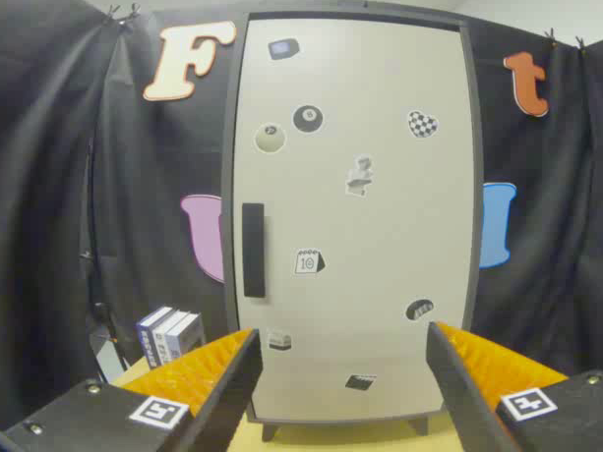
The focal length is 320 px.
The 3D distance between the spot at pixel (395, 273) and the spot at pixel (332, 308) comes to 110 mm.
The depth at the spot at pixel (551, 219) is 861 mm.
Going straight from the spot at pixel (551, 219) to the spot at pixel (411, 295) covers 802 mm.
Relative to the camera, the spot at pixel (384, 101) sits at a depth of 423 mm.
The spot at pixel (395, 273) appears at a camera distance of 453 mm.
